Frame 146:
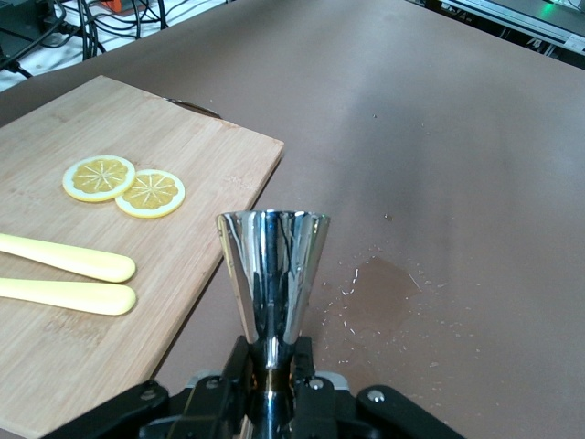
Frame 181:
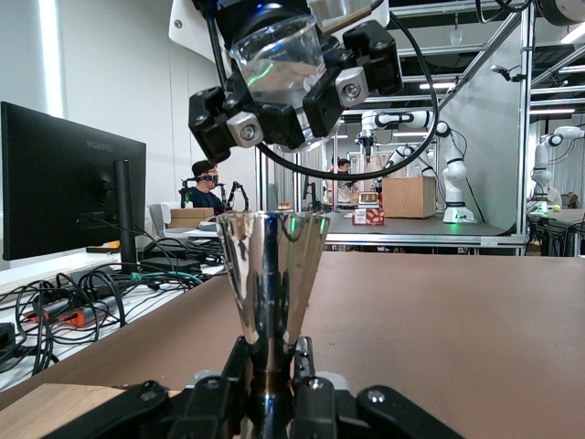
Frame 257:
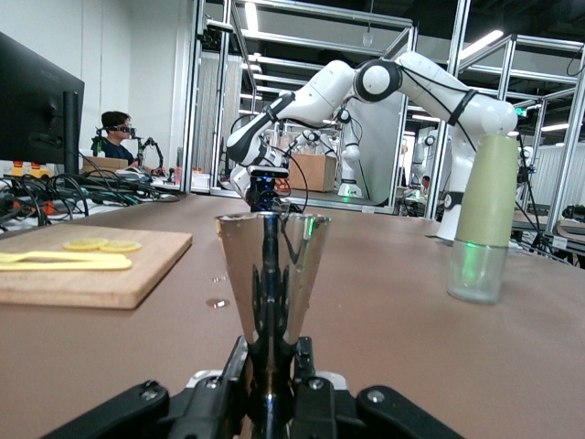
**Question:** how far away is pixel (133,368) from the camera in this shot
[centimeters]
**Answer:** 25.9 cm.

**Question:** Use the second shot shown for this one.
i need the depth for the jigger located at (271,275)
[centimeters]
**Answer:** 10.8 cm.

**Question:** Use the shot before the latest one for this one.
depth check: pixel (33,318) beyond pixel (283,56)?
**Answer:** Yes.

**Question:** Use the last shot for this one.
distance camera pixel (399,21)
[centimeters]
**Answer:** 227.4 cm.

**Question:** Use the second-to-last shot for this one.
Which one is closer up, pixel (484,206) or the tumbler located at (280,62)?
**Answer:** The tumbler located at (280,62).

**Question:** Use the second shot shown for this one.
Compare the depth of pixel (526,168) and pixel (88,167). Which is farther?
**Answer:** Pixel (526,168).

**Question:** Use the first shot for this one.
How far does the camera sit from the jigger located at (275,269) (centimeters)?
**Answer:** 14.3 cm.

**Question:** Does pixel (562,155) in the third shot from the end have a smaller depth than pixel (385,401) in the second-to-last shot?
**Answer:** No.

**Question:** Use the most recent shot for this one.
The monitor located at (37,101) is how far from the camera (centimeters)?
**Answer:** 105.1 cm.

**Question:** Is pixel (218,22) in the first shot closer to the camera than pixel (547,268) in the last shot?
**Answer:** Yes.

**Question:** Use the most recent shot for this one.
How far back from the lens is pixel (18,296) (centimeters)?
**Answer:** 33.9 cm.

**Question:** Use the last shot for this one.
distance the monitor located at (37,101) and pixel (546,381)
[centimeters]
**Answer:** 133.8 cm.

